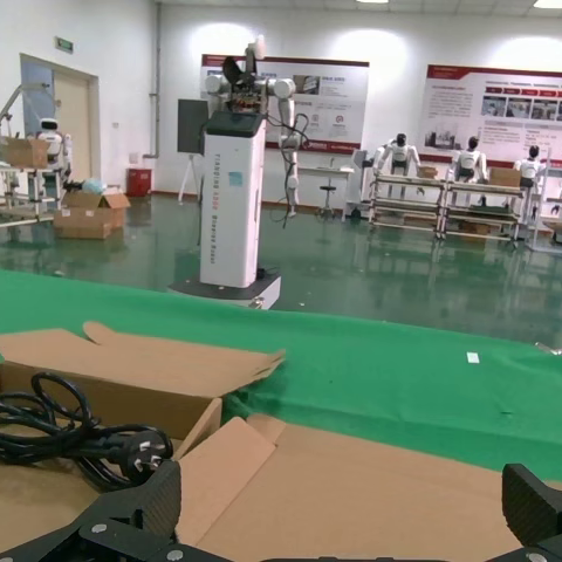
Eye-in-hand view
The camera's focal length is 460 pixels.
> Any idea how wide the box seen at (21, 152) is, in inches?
Roughly 11.7 in.
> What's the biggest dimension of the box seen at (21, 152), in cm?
Roughly 43.0 cm.
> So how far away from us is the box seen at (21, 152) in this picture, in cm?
Roughly 468.8 cm.
